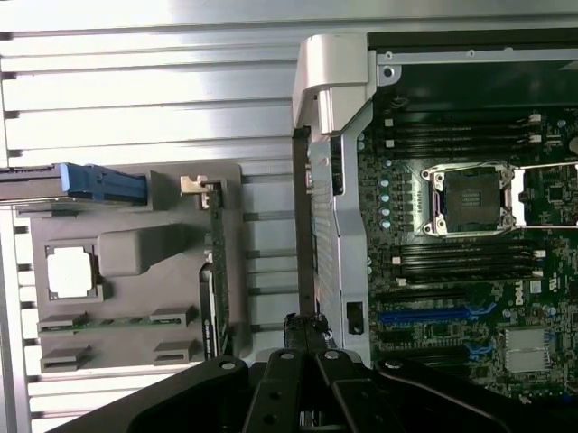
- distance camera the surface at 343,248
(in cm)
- Somewhere near 21.0 centimetres.
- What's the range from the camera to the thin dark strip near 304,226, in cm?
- I'd estimate 36.0 centimetres.
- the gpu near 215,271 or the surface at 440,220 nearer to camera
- The gpu near 215,271 sits closer.
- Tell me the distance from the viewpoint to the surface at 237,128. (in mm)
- It's roughly 370 millimetres from the lens.
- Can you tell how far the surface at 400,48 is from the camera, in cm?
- Its depth is about 20.8 centimetres.
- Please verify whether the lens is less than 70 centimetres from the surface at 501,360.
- Yes
